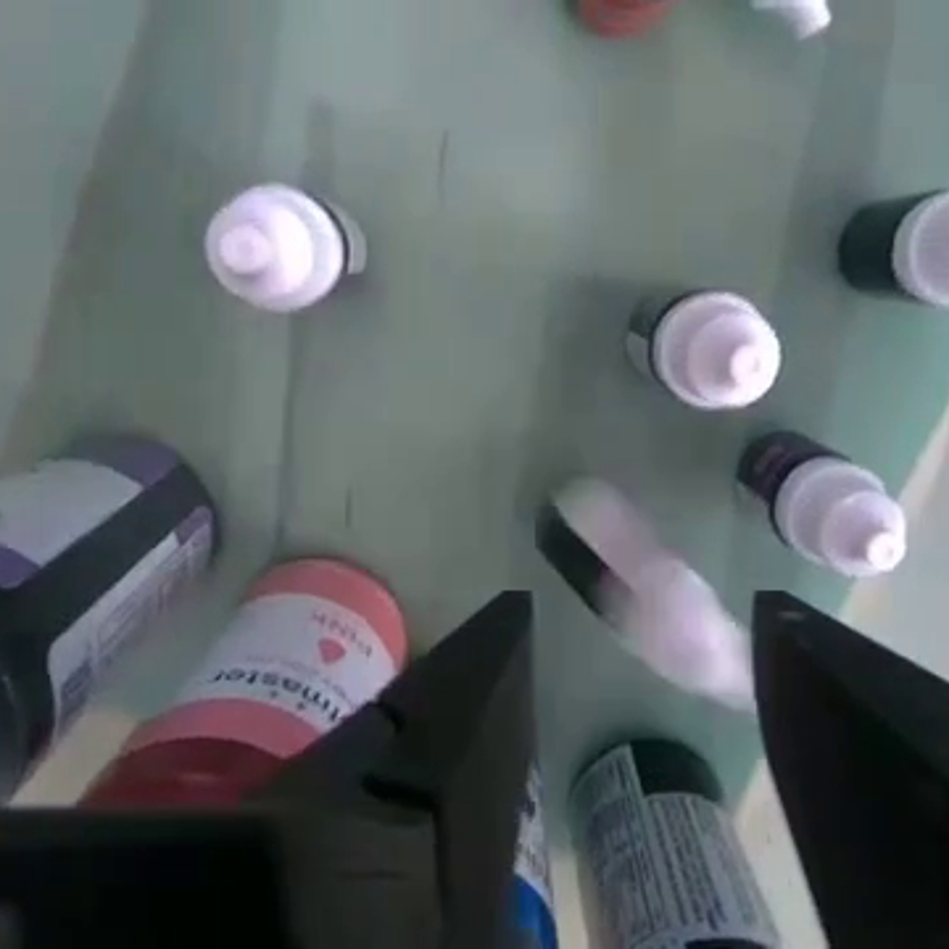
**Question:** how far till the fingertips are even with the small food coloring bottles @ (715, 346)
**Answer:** 0.033 metres

